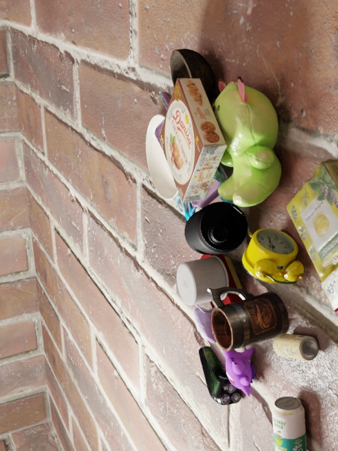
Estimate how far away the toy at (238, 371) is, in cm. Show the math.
Edges: (244, 350), (248, 395)
True size ≈ 8.6 cm
Size in pixels = √((248 − 244)² + (395 − 350)²) = 45 px
Focal length ≈ 570 px
Depth = focal length × true size ÷ size in pixels = 570 × 8.6 ÷ 45 = 108.9 cm
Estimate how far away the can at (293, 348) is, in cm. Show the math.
Edges: (272, 344), (319, 349)
True size ≈ 7.5 cm
Size in pixels = √((319 − 272)² + (349 − 344)²) = 47 px
Depth = focal length × true size ÷ size in pixels = 570 × 7.5 ÷ 47 = 91.0 cm
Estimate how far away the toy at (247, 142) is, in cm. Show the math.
Edges: (239, 77), (245, 207)
True size ≈ 20.3 cm
Size in pixels = √((245 − 239)² + (207 − 77)²) = 130 px
Depth = focal length × true size ÷ size in pixels = 570 × 20.3 ÷ 130 = 89.0 cm
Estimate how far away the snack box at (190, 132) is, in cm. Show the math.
Edges: (176, 80), (207, 188)
True size ≈ 18.2 cm
Size in pixels = √((207 − 176)² + (188 − 80)²) = 112 px
Depth = focal length × true size ÷ size in pixels = 570 × 18.2 ÷ 112 = 92.6 cm
